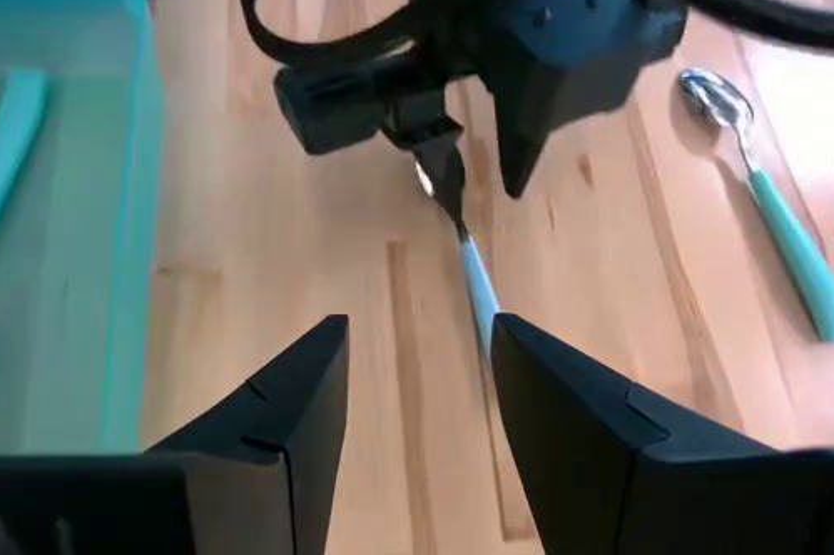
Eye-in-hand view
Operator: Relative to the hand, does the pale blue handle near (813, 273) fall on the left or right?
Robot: right
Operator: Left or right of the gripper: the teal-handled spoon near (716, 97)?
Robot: right
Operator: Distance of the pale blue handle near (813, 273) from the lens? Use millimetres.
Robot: 315
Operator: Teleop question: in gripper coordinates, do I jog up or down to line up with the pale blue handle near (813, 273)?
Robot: down
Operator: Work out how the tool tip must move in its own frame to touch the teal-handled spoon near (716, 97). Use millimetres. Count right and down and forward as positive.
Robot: 208, -28, 273
